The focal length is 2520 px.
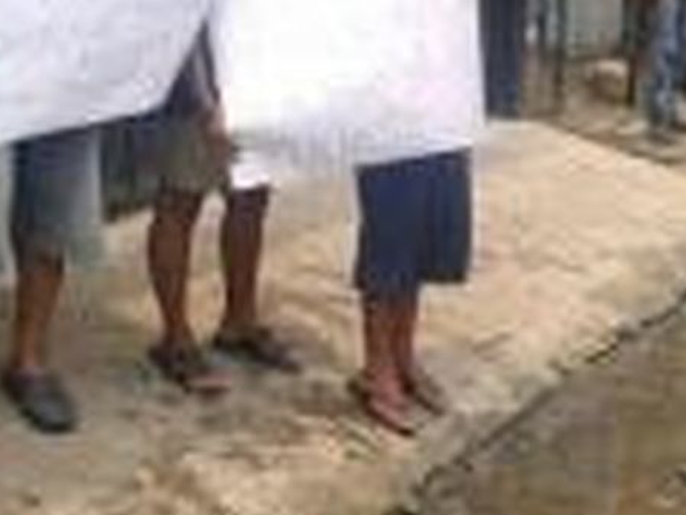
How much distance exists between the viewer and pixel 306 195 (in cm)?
942

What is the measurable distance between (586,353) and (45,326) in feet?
8.76

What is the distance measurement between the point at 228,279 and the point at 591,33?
28.2 ft

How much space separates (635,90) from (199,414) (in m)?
7.83

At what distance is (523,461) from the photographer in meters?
7.44

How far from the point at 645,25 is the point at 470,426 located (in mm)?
6480

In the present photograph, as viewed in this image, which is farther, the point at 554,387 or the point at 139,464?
the point at 554,387

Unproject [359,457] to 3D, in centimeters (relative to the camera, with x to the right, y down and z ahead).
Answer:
(5, 54, 693)

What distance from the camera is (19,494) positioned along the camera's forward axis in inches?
238

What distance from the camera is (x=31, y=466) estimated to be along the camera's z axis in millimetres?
6205

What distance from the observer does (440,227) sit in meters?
7.06

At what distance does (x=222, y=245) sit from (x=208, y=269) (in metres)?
0.73

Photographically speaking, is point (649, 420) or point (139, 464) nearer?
point (139, 464)

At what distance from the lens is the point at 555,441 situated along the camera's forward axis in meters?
7.67

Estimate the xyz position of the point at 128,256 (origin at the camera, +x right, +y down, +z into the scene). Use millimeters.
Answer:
(-684, -4, 8136)

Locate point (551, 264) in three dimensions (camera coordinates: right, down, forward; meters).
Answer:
(0.77, 0.03, 9.35)

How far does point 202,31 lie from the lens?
6729mm

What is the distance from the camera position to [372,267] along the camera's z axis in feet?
23.0

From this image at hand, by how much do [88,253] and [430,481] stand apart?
4.22ft

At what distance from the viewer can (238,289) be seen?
24.0ft
